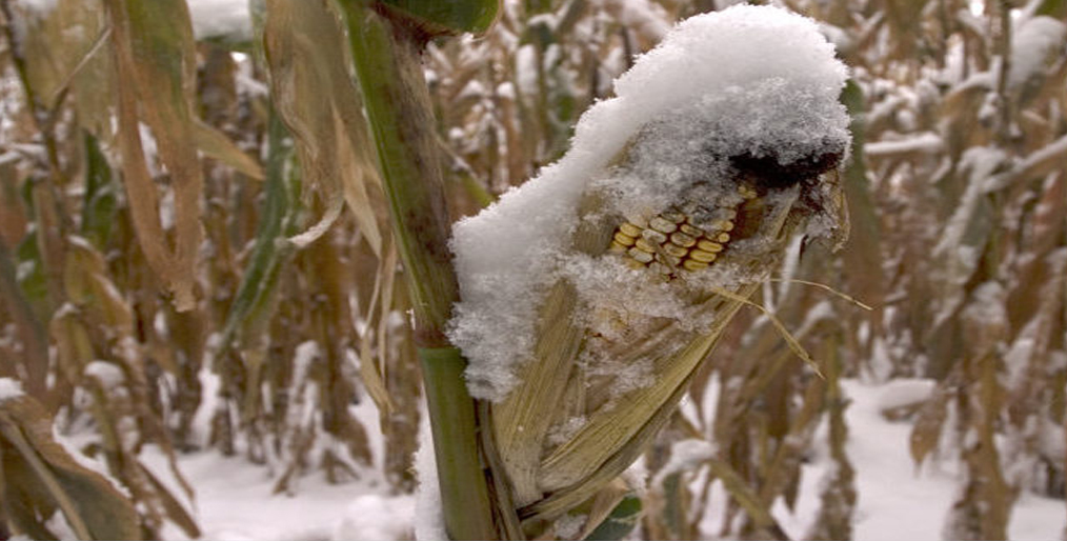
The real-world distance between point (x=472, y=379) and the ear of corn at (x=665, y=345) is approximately 3.3 inches.
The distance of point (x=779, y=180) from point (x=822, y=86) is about 1.6 inches.
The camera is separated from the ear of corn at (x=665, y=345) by 21.2 inches.
